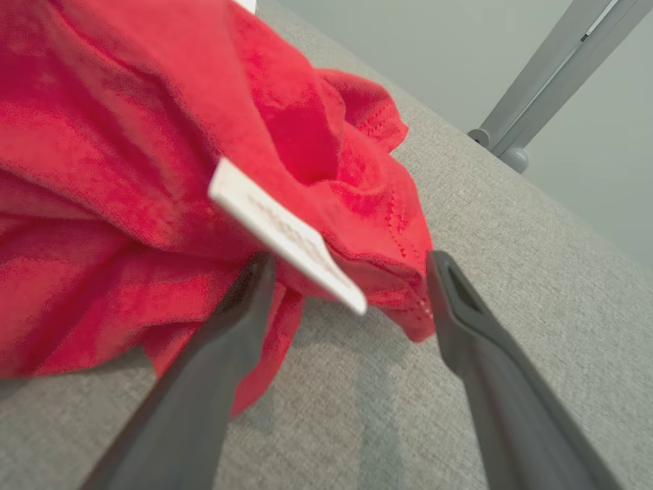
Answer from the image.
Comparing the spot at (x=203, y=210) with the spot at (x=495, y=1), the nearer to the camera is the spot at (x=203, y=210).
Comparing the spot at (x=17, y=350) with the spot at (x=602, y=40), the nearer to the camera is the spot at (x=17, y=350).
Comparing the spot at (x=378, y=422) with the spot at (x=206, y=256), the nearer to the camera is the spot at (x=206, y=256).
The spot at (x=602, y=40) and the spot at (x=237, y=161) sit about 522 mm from each other.
